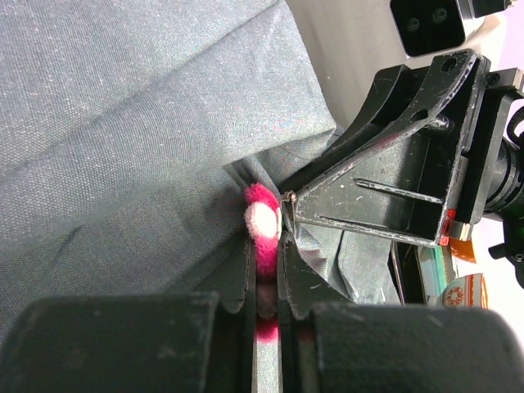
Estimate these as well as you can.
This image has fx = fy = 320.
How far apart are the fingertips and the pink flower brooch at (262, 216)?
The pink flower brooch at (262, 216) is 2.6 cm away.
